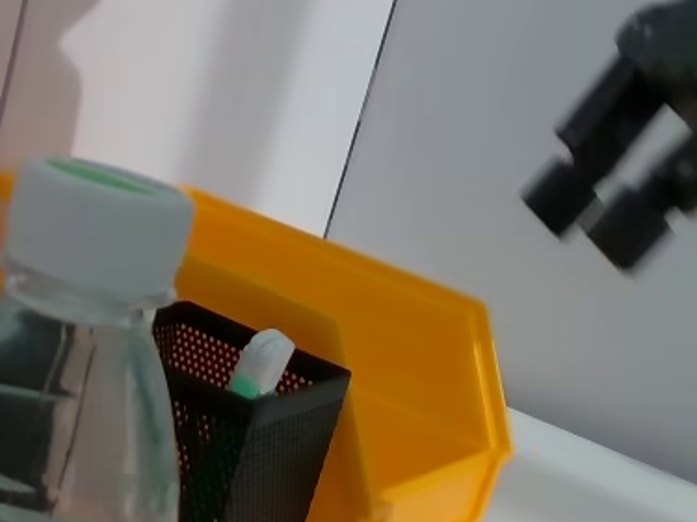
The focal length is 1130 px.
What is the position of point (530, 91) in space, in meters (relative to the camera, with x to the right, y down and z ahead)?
(0.133, -0.124, 0.842)

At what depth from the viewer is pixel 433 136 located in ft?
2.853

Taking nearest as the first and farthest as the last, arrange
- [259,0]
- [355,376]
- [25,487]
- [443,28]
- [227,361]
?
1. [25,487]
2. [227,361]
3. [355,376]
4. [259,0]
5. [443,28]

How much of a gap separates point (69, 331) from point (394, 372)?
0.345m

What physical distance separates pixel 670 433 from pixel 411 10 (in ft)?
1.198

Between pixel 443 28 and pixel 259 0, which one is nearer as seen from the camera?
pixel 259 0

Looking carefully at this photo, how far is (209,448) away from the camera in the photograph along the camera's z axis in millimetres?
328

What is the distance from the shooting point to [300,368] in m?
0.389

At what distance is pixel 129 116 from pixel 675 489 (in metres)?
0.424

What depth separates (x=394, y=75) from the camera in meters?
0.876

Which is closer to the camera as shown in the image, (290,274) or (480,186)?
(290,274)

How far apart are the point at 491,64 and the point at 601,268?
0.562 feet

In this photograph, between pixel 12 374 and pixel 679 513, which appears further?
pixel 679 513

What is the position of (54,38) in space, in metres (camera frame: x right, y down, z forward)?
(-0.140, -0.106, 0.536)

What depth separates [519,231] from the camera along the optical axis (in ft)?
2.793

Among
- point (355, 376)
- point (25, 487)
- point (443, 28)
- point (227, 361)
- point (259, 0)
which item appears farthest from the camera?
point (443, 28)

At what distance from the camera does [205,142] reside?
691 mm

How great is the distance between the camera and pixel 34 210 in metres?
0.188

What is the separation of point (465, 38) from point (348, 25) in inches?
3.94

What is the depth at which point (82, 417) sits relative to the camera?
19.6cm

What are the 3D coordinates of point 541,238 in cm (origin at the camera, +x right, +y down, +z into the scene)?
(14.3, -1.6, 84.6)

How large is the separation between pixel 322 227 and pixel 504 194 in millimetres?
145

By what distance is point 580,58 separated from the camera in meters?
0.828
